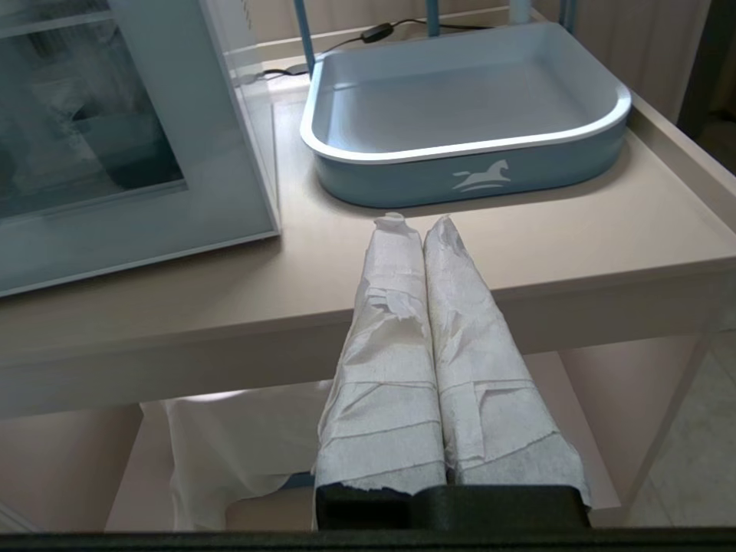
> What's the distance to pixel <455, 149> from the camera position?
465 mm
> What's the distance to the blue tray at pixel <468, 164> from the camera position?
469 mm
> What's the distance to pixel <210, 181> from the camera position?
430 mm
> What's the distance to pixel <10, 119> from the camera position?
390 mm
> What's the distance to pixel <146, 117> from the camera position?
393 mm
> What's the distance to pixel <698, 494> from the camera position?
1097 mm
